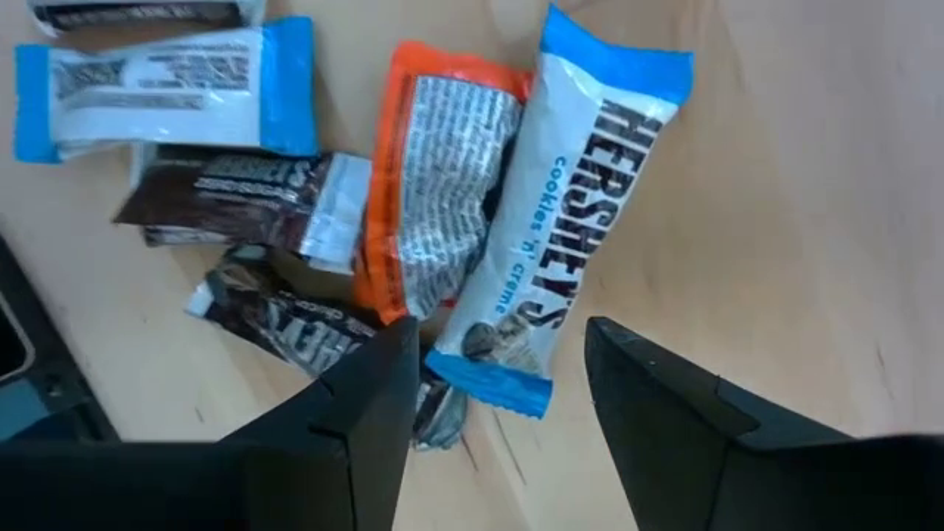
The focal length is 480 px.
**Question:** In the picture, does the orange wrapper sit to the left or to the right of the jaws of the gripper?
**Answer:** left

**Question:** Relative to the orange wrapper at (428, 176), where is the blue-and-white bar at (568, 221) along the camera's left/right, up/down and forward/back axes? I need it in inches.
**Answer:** 1.2 to the right / 0.4 down / 0.1 forward

